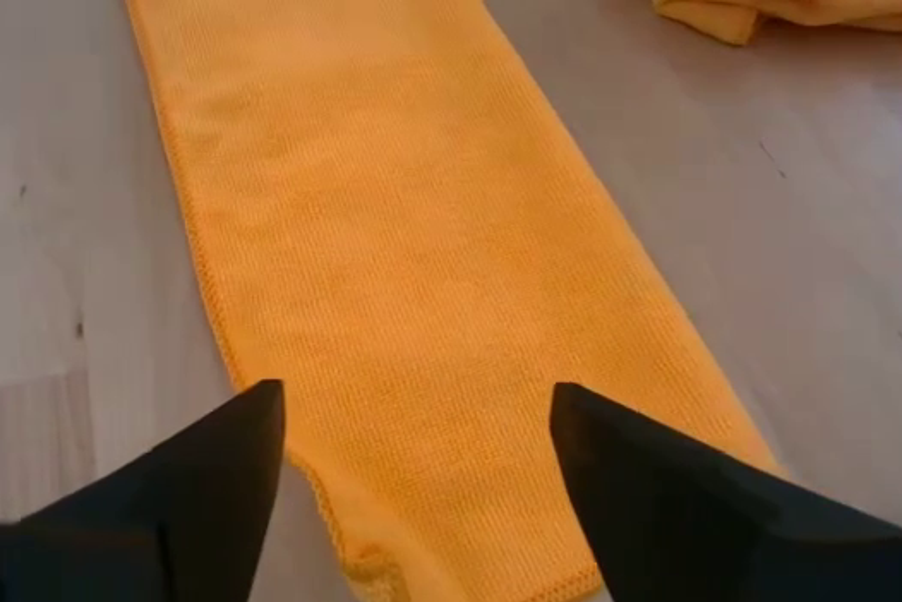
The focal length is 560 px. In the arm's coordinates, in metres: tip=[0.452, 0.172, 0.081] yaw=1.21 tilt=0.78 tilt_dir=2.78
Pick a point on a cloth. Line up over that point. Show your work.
Cloth: pixel (429, 276)
Going straight down, the gripper lands at: (410, 469)
Gap right in the image ≈ 0.009 m
Gap up in the image ≈ 0.074 m
Image right, in the arm's axes = (cos(yaw), sin(yaw)) = (cos(1.21), sin(1.21)) = (0.353, 0.936)
Image up, in the arm's axes = (-sin(yaw), cos(yaw)) = (-0.936, 0.353)
Move = gap right · image right + gap up · image up = 0.009 · (0.353, 0.936) + 0.074 · (-0.936, 0.353) = (-0.066, 0.035) m
Goal = tip + move = (0.452, 0.172) + (-0.066, 0.035) = (0.386, 0.207) m
Distance to move = √((-0.066)² + 0.035²) = 0.075 m
Lined up before moving (within 0.02 m)? 0.075 ≥ 0.02, so no
